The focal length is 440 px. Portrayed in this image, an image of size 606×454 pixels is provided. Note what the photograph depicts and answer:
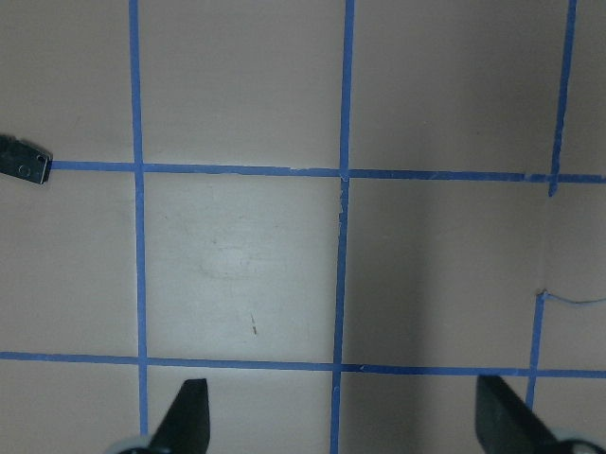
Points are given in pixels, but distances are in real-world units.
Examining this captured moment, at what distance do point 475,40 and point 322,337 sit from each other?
38.7cm

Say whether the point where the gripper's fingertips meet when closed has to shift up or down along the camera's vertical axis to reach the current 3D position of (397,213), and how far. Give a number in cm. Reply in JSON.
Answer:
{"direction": "up", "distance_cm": 7.6}

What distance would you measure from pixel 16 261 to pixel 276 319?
323 mm

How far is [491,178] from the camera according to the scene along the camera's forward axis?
0.511m

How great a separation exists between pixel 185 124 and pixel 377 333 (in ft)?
1.111

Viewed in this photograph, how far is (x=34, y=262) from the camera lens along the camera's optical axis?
532 mm

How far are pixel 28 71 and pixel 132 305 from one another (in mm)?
295

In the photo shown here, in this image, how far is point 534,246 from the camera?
522 millimetres

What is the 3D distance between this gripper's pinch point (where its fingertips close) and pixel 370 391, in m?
0.421

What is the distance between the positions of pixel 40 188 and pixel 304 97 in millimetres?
330

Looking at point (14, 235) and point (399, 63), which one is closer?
point (399, 63)

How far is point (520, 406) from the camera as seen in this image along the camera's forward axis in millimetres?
122

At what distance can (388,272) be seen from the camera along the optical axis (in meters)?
0.528

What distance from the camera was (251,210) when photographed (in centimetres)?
52.0

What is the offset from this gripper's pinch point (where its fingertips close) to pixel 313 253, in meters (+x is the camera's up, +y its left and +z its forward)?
(0.028, 0.002, 0.366)

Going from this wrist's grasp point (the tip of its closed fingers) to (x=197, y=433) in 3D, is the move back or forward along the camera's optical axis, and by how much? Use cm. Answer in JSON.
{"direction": "back", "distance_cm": 2.8}

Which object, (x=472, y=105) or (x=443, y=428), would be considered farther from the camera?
(x=443, y=428)

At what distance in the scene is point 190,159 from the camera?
0.512 m

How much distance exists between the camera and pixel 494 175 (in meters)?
0.510

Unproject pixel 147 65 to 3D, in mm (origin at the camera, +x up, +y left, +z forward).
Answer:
(185, 179, 497)

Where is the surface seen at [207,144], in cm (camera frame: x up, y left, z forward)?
(9.8, 11.3, 50.9)

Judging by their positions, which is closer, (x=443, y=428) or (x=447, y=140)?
(x=447, y=140)

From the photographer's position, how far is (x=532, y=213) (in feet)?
1.693

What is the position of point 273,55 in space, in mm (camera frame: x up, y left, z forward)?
(196, 36, 494)

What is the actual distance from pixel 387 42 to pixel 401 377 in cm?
40.0
